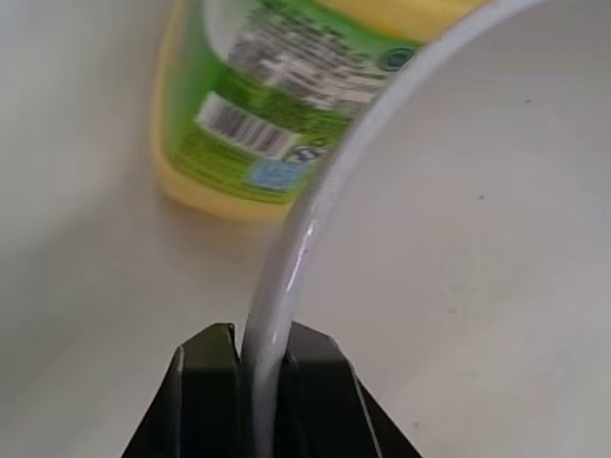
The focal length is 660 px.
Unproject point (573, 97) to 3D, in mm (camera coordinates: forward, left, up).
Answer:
(123, -46, 23)

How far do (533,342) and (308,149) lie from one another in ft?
0.278

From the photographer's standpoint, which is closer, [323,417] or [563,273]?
[323,417]

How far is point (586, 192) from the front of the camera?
14.0 centimetres

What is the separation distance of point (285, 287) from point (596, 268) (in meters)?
0.095

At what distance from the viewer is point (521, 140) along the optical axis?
0.421 ft

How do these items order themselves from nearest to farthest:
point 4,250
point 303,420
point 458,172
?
point 303,420 < point 458,172 < point 4,250

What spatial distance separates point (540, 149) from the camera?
131 mm

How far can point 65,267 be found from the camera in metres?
0.238

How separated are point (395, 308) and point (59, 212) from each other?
0.163 m

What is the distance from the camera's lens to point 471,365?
138 mm

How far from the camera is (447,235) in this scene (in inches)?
5.11

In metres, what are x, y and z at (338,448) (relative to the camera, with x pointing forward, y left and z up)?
(0.066, -0.003, -0.022)

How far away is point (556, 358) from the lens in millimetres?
146

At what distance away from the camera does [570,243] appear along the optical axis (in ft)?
0.471

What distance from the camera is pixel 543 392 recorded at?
0.145 meters

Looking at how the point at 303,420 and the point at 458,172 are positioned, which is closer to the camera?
the point at 303,420

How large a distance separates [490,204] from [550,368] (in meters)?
0.041

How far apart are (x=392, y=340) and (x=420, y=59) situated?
6.0 cm

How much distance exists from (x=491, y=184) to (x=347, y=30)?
4.8 cm

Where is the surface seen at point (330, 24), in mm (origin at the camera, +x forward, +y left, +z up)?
(150, -5, 45)

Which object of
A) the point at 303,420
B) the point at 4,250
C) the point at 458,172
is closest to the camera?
the point at 303,420
